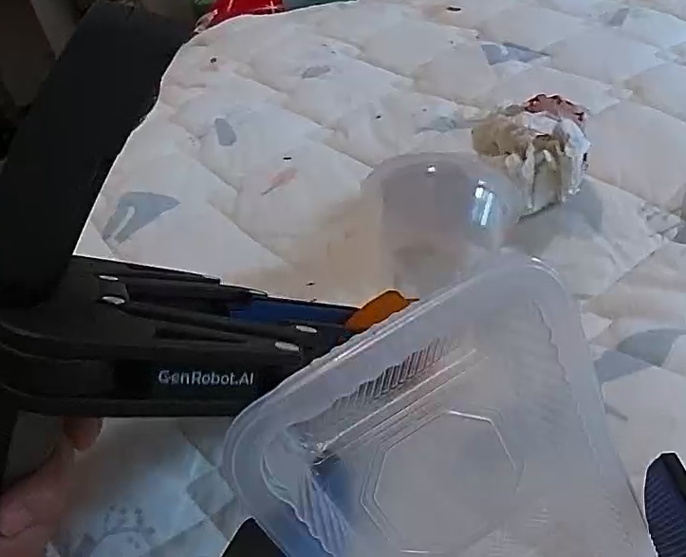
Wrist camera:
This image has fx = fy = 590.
which of point (x=577, y=194) and point (x=9, y=417) does the camera see from farther away -> point (x=577, y=194)
How much distance separates the camera from point (x=685, y=174), in mm? -> 261 mm
Looking at this photo, what's the depth of point (x=78, y=21), in mm? -> 1633 mm
From this vantage point, how far off is point (x=259, y=393), in mm? -> 148 mm
Quick check: how far is point (x=78, y=21) from point (x=330, y=438), in mm? -> 1970 mm
Is the gap between the camera and point (x=642, y=457) smaller than 400 mm? -> yes
What's the camera depth reading for point (x=330, y=438), in mm? -> 99 mm
how far between point (x=9, y=417) and point (x=685, y=174)
Report lengths in mm. -> 306 mm
